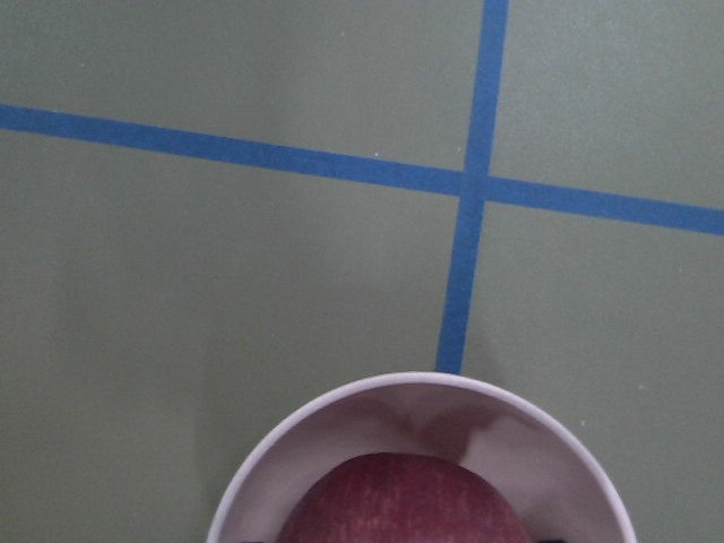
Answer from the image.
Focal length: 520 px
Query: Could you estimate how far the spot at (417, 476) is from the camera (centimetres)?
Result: 16.7 cm
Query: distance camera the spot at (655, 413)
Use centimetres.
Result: 20.2 cm
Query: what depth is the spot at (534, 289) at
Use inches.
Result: 8.1 in
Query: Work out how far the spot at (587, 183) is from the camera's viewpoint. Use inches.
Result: 8.2 in
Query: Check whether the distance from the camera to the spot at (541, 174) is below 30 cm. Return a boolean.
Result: True
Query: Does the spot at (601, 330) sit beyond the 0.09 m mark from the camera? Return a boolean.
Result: True
